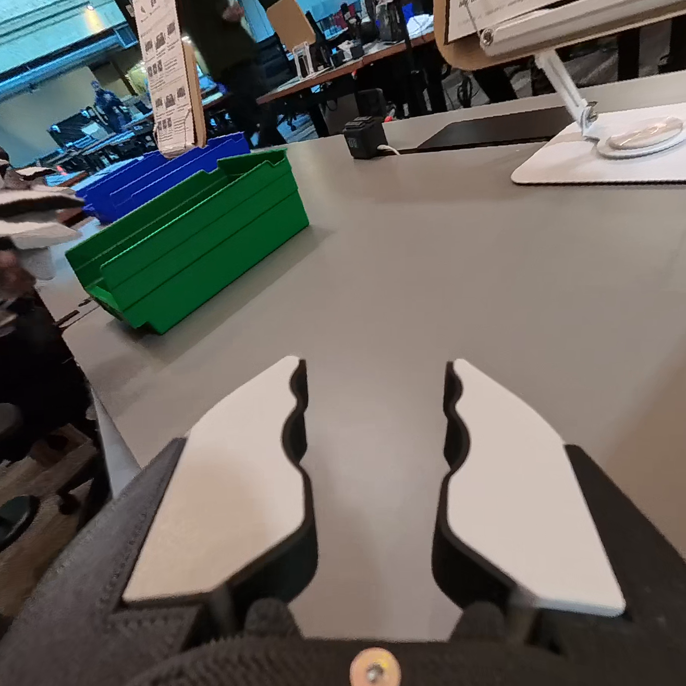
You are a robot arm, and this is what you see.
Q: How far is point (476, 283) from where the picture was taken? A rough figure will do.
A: Around 0.36 m.
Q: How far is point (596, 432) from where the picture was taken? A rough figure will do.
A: Around 0.21 m.
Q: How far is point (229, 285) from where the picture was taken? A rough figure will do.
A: Around 0.59 m.
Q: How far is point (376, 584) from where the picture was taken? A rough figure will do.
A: Around 0.20 m.
